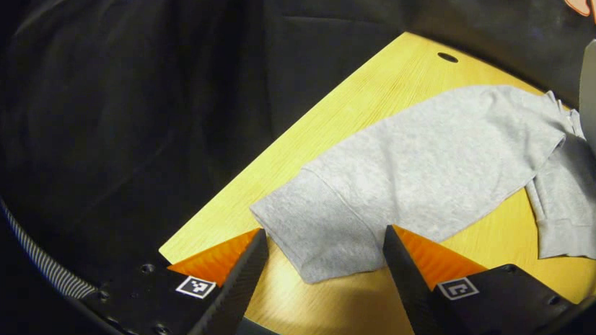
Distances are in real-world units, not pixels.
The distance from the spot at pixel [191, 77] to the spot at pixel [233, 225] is 15.7 in.
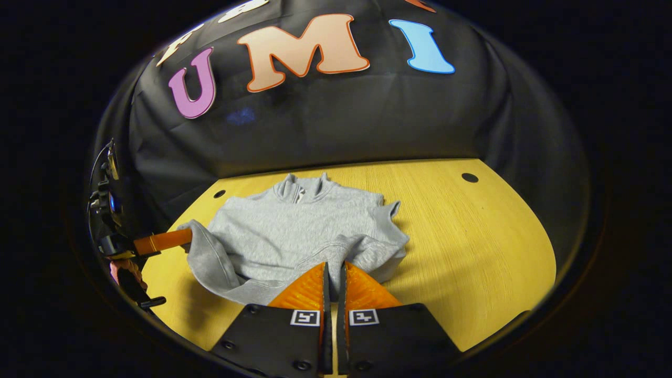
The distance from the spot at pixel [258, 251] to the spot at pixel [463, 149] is 26.6 in.
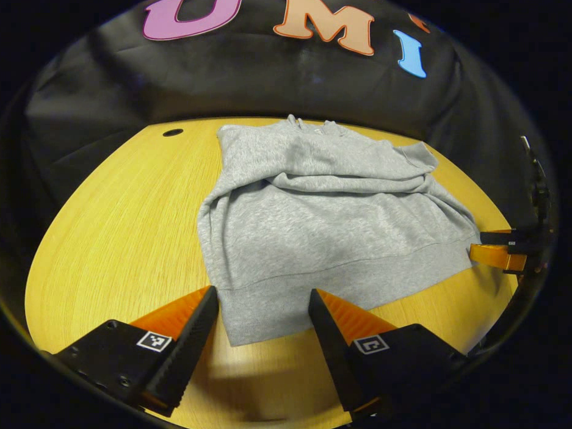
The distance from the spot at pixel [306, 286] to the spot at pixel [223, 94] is 21.5 in.
